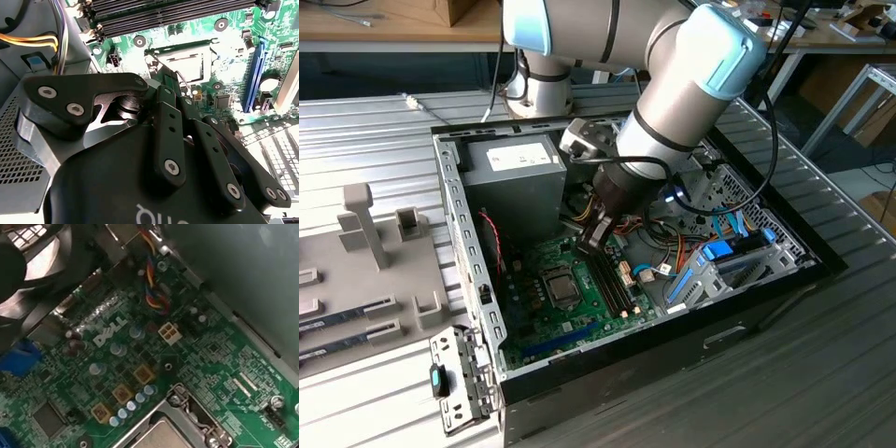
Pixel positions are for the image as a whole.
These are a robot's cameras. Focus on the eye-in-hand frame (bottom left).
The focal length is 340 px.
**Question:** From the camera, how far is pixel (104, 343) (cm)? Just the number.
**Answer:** 23.1

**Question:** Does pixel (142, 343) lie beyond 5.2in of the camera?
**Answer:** yes

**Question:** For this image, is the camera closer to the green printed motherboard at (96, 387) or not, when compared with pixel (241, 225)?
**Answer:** no

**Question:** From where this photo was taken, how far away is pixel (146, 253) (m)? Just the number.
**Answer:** 0.230

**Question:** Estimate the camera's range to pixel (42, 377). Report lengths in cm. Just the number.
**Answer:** 23.7

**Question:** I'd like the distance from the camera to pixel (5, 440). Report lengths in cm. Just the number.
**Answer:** 22.4

